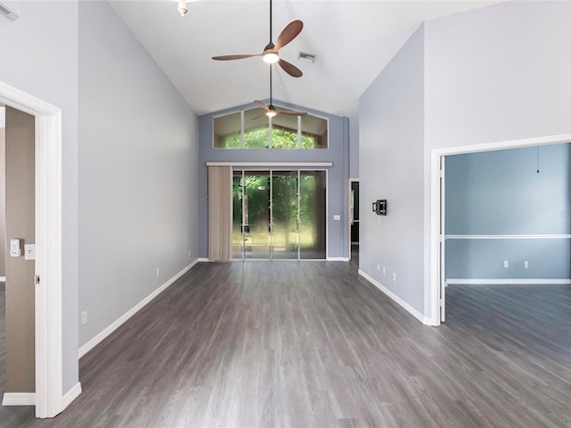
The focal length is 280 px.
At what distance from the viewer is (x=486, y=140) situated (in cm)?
327

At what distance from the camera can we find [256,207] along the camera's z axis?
25.5ft

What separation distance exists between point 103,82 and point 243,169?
4.75 metres

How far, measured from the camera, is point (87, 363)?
2555mm

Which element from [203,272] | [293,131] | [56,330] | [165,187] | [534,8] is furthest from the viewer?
[293,131]

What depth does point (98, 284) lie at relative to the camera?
2.97 m

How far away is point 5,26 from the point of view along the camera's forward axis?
1.53m

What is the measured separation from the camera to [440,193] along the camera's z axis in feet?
11.9

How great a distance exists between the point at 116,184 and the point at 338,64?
4063 millimetres

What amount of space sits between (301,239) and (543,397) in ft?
19.4

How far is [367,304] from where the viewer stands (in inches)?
169

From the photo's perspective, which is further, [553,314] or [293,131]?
[293,131]

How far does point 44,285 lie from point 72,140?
1.10 metres

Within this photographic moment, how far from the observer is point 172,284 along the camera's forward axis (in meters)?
5.24

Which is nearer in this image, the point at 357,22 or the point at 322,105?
the point at 357,22

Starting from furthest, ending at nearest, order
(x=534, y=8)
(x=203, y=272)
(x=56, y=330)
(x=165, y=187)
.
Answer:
(x=203, y=272), (x=165, y=187), (x=534, y=8), (x=56, y=330)

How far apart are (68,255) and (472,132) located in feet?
13.8

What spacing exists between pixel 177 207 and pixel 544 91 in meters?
5.72

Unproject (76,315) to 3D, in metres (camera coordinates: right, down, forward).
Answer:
(-1.65, 0.81, 2.16)

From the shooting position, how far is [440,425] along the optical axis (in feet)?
6.29

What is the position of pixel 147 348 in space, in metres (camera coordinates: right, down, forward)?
(-1.44, 1.39, 2.86)

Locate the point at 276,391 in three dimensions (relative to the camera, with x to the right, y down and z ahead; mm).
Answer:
(-72, 1399, 2220)

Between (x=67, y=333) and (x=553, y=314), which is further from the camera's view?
(x=553, y=314)
